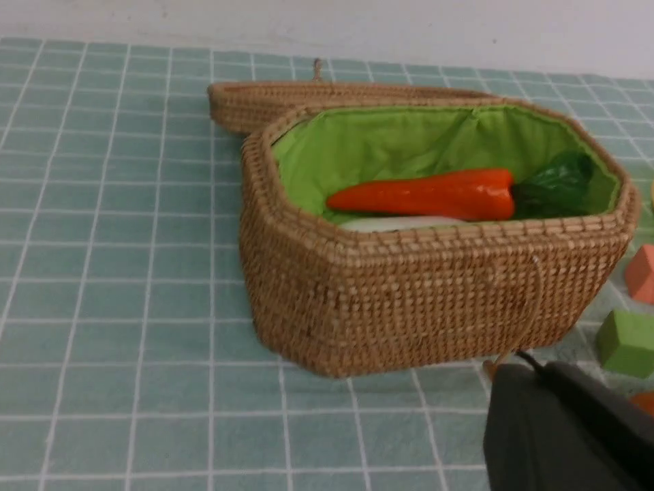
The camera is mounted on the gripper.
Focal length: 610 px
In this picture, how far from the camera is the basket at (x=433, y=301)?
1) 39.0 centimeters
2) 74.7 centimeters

1

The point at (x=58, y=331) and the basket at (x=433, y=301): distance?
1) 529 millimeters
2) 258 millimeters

2

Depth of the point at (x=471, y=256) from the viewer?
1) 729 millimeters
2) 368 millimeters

2

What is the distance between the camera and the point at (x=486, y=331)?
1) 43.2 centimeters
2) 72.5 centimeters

1

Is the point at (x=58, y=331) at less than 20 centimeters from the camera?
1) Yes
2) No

2

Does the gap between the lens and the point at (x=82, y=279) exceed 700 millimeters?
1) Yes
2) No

2

